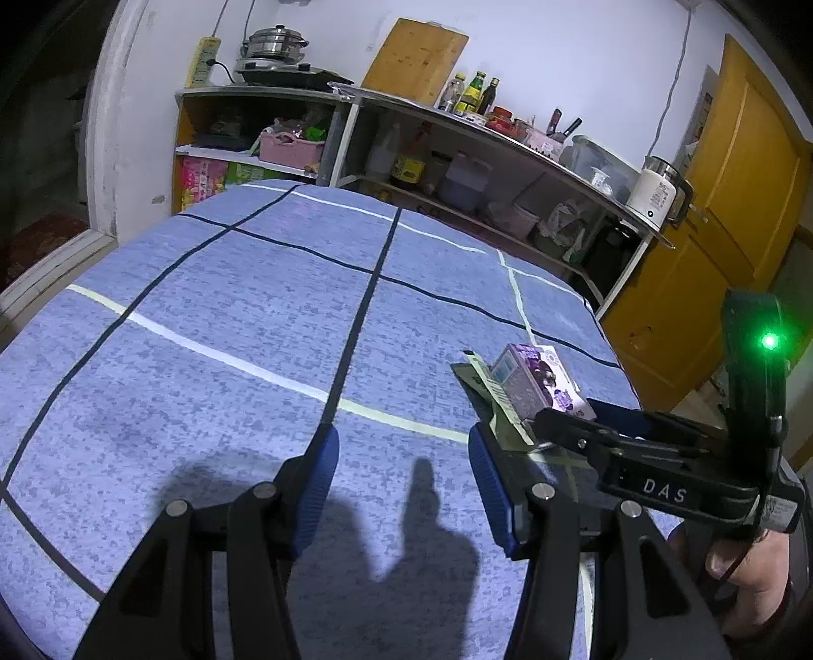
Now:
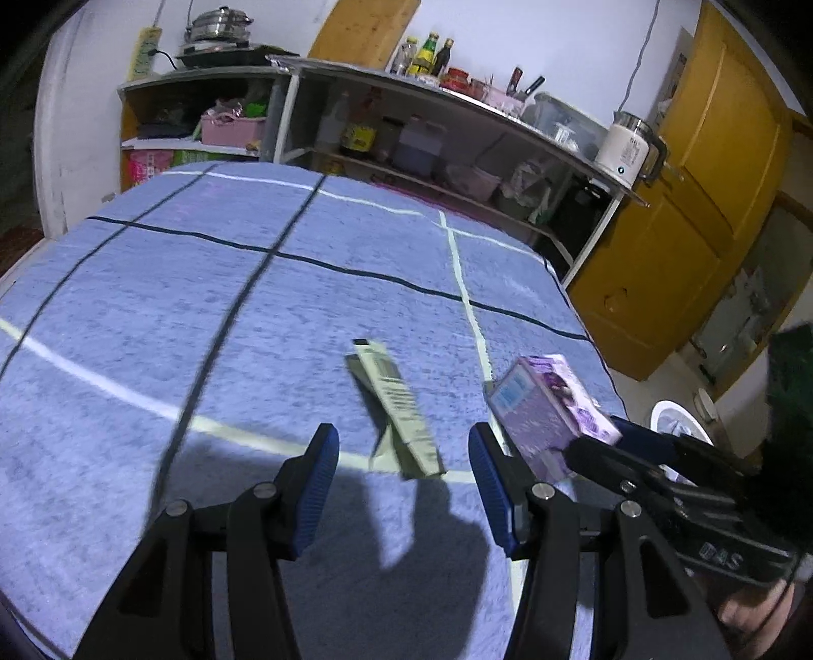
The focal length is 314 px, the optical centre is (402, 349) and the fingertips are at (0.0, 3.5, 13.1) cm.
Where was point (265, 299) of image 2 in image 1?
[383, 313]
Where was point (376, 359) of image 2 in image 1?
[481, 366]
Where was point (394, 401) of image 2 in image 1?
[498, 396]
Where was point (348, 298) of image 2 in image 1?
[445, 319]
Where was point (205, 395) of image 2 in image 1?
[348, 383]
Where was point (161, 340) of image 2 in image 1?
[296, 336]
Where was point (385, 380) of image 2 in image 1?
[489, 381]
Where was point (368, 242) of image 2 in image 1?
[449, 274]
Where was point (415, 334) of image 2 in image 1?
[498, 353]
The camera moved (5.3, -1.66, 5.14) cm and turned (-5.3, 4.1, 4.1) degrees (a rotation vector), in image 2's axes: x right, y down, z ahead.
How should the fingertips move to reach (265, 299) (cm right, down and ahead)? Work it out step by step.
Match in image 1: (383, 313)
Lens distortion: too large to triangulate
Estimated depth ≈ 18.9 cm
Right of the camera ≈ -8.9 cm
Down from the camera ≈ -3.2 cm
From the fingertips = (right, down, depth) - fingertips = (-8.9, -3.2, 18.9) - (0.0, 3.5, 13.1) = (-8.9, -6.7, 5.8) cm
Is that point where the fingertips would close? no
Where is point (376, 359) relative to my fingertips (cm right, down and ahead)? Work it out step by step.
Match in image 1: (481, 366)
Lens distortion: small
With the camera's turn undone = (481, 366) rotated by (5.3, -4.1, -4.1) degrees = (457, 332)
Disparity in x = 457 - 376 = 81 px
Pixels from centre = 457 - 402 = 55 px
Depth = (focal length × move right - pixels from centre × move ahead) / disparity = (314 × 5.3 - 55 × 5.14) / 81 = (1664.2 - 282.7) / 81 = 1381.5 / 81 = 17.1 cm
Right of the camera = (x - centre x) × depth / focal length = (376 - 402) × 17.1 / 314 = -1.4 cm
Down from the camera = (y - centre y) × depth / focal length = (359 - 349) × 17.1 / 314 = 0.5 cm
From the fingertips = (right, down, depth) - fingertips = (-1.4, 0.5, 17.1) - (0.0, 3.5, 13.1) = (-1.4, -3.0, 4.0) cm
Is that point where the fingertips would close? no
